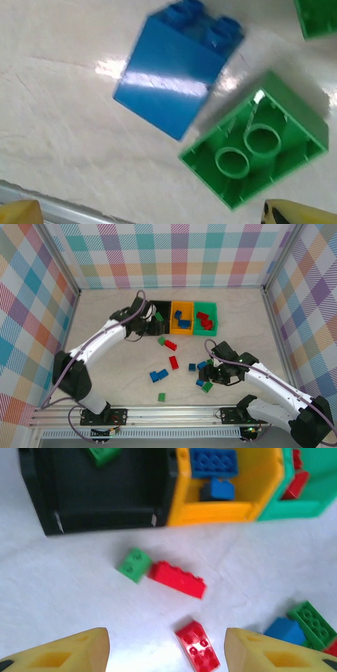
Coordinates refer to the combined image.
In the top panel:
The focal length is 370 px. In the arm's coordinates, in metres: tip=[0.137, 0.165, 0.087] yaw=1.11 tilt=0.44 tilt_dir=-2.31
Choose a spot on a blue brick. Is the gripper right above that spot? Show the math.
Blue brick: pixel (173, 73)
Where the gripper would land: (225, 104)
Gap right in the image ~ -0.012 m
Gap up in the image ~ 0.022 m
Image right, in the arm's axes = (cos(yaw), sin(yaw)) = (cos(1.11), sin(1.11)) = (0.445, 0.896)
Image up, in the arm's axes = (-sin(yaw), cos(yaw)) = (-0.896, 0.445)
Move = gap right * image right + gap up * image up = -0.012 * (0.445, 0.896) + 0.022 * (-0.896, 0.445) = (-0.025, -0.001) m
Goal = tip + move = (0.137, 0.165) + (-0.025, -0.001) = (0.112, 0.164) m
Length of the move = sqrt((-0.025)**2 + (-0.001)**2) = 0.025 m
Lined up (within 0.02 m)? 0.025 >= 0.02, so no
